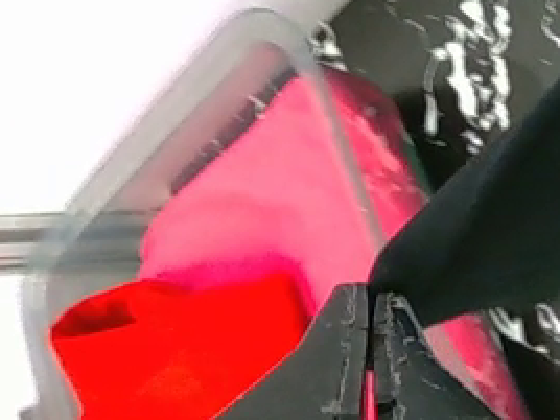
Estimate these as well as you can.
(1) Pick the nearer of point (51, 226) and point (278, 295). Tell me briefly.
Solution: Between point (51, 226) and point (278, 295), the lens is nearest to point (278, 295).
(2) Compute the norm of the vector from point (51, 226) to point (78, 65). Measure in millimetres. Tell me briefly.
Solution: In the real scene, point (51, 226) and point (78, 65) are separated by 157 millimeters, point to point.
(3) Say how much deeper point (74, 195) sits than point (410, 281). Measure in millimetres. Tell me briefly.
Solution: Subtracting the depth of point (410, 281) from that of point (74, 195) gives 389 millimeters.
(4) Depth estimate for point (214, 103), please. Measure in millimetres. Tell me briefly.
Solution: The distance from the camera to point (214, 103) is 417 millimeters.
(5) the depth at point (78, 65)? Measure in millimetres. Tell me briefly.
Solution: The distance between the lens and point (78, 65) is 424 millimeters.
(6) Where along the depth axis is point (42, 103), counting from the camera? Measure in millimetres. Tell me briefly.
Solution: Point (42, 103) sits 445 millimeters from the camera.
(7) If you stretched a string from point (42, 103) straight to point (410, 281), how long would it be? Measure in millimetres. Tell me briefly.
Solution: The segment joining point (42, 103) and point (410, 281) has a length of 328 millimeters.
